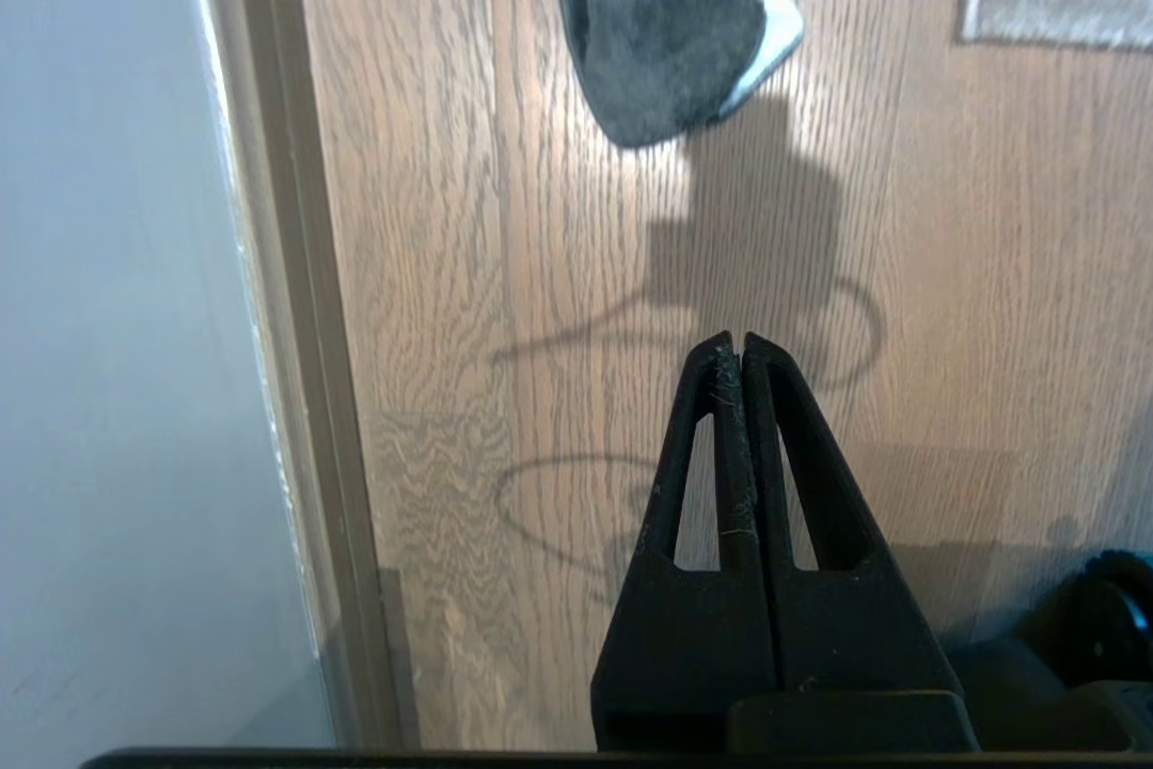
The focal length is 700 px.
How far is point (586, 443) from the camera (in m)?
0.534
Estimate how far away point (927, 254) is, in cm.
47.2
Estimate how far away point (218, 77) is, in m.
0.370
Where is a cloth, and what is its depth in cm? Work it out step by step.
Position in the image: (663, 63)
Edge pixels: (575, 74), (771, 74)
Span in the image = 771 - 575 = 196 px
Actual span ≈ 11.8 cm
Depth = focal length × actual span / span in the image = 700 × 11.8 / 196 = 42.1 cm
